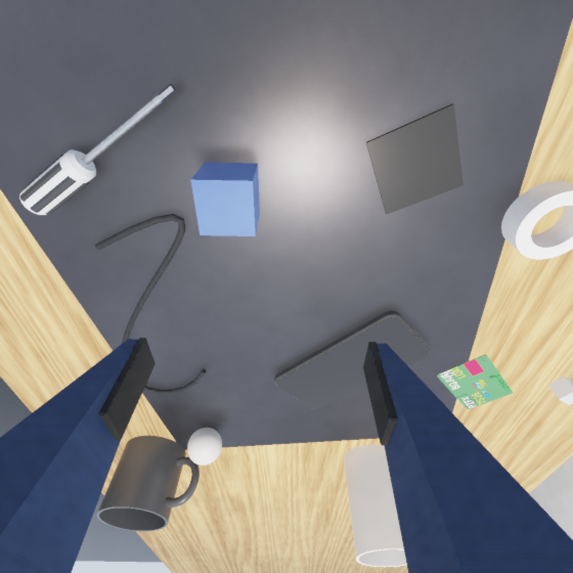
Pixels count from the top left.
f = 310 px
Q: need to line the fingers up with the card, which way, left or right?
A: right
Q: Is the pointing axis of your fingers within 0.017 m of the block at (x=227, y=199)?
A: no
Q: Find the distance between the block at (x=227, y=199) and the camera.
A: 0.19 m
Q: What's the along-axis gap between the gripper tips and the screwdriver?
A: 0.13 m
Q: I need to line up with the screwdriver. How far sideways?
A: 0.12 m left
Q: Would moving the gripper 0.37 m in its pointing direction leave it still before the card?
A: no
